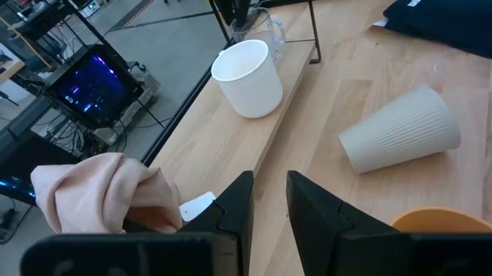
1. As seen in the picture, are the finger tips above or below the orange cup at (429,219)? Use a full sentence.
The finger tips appear above the orange cup at (429,219) in the picture.
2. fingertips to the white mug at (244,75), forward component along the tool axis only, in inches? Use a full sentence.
The remaining forward travel before the fingers are even with the white mug at (244,75) is 9.1 inches.
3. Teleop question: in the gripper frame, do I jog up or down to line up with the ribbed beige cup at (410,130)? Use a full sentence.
In the tool frame, pointing straight at the ribbed beige cup at (410,130) requires the gripper to move down.
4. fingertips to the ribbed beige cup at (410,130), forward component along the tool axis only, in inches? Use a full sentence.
The remaining forward travel before the fingers are even with the ribbed beige cup at (410,130) is 6.2 inches.
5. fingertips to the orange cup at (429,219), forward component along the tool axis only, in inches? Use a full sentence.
The remaining forward travel before the fingers are even with the orange cup at (429,219) is 2.3 inches.
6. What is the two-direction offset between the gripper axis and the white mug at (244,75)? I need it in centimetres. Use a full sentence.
To line the gripper up with the white mug at (244,75) in its own frame, it should move 1.5 centimetres left and 2.5 centimetres up.
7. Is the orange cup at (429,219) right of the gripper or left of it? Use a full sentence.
Relative to the end effector, the orange cup at (429,219) falls on the right.
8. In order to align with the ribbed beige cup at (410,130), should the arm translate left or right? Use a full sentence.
The side of the gripper that the ribbed beige cup at (410,130) is on is the right.
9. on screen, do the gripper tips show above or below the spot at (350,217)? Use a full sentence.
The gripper tips appear above the spot at (350,217) in the photo.
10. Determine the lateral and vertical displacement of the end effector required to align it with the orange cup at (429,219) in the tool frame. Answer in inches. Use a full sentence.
In the gripper frame, pointing the fingers straight at the orange cup at (429,219) calls for a shift of 5.0 inches right and 2.5 inches down.
